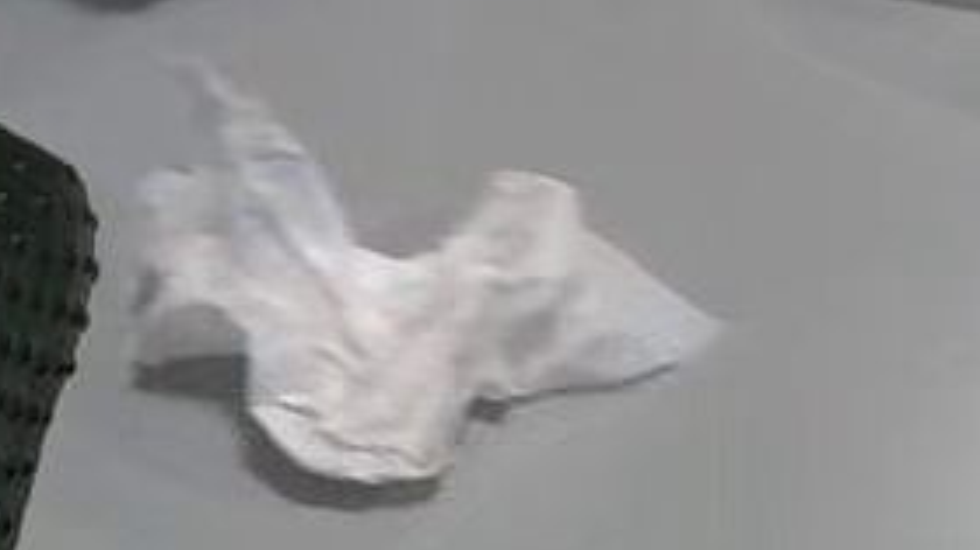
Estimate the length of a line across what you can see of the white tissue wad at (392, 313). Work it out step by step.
Real size: about 8.5 cm
Edges: (143, 238), (622, 383)
Size in the image = sqrt((622 - 143)^2 + (383 - 238)^2) = 500 px
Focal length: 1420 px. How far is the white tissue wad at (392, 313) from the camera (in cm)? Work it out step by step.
Depth = focal length * real size / size in the image = 1420 * 8.5 / 500 = 24.1 cm
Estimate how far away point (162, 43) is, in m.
0.334
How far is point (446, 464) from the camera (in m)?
0.222
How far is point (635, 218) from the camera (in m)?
0.279
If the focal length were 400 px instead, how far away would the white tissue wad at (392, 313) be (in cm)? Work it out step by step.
Depth = focal length * real size / size in the image = 400 * 8.5 / 500 = 6.8 cm
